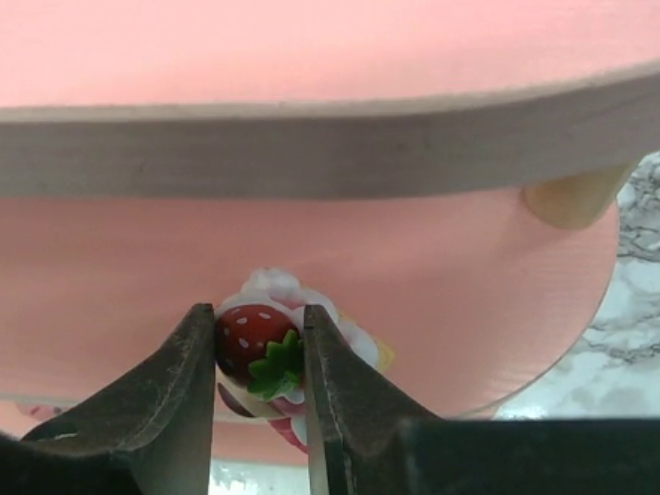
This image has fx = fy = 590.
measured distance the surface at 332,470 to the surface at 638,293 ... 40.4 centimetres
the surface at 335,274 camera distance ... 22.1 centimetres
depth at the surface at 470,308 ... 21.2 centimetres
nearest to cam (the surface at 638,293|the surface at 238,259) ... the surface at 238,259
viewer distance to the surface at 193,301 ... 22.1 centimetres
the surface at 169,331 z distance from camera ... 21.7 centimetres
